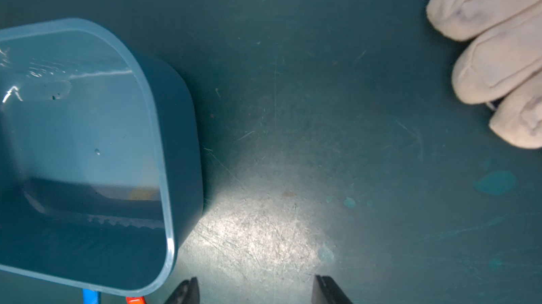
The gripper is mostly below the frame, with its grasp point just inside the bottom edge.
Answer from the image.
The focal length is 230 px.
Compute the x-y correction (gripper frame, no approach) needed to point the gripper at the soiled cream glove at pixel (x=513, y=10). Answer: 128 millimeters to the right; 104 millimeters up
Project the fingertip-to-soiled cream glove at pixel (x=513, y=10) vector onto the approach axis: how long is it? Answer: 75 millimeters
